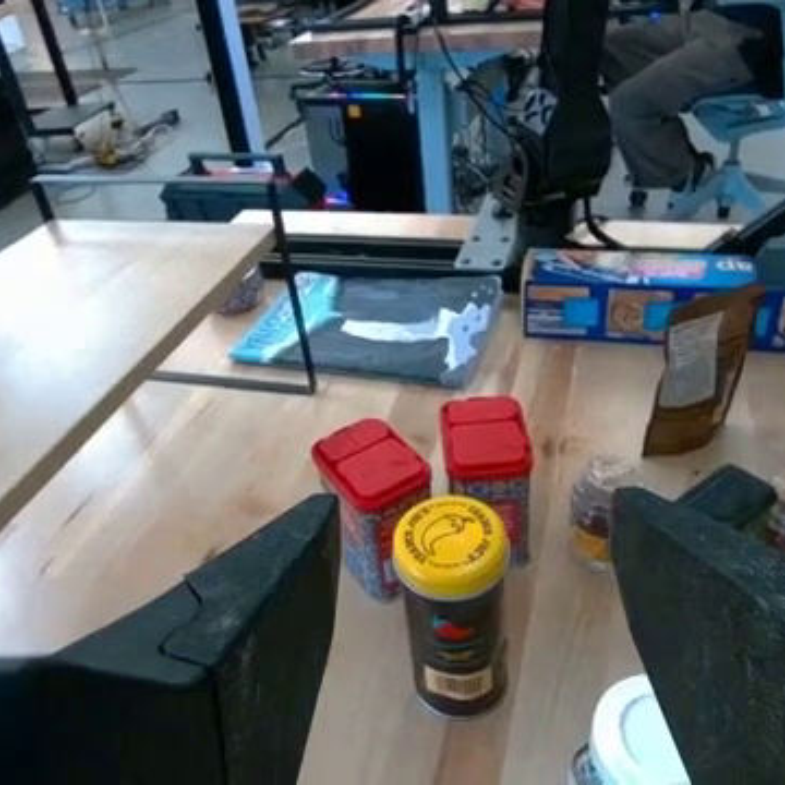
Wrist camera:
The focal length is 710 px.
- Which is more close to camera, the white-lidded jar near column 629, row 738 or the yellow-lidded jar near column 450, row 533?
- The white-lidded jar.
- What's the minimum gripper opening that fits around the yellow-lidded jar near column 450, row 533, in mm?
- 40 mm.
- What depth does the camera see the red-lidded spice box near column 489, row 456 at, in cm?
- 38.0 cm.
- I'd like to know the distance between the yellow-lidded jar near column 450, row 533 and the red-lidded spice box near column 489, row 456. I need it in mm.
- 86 mm.
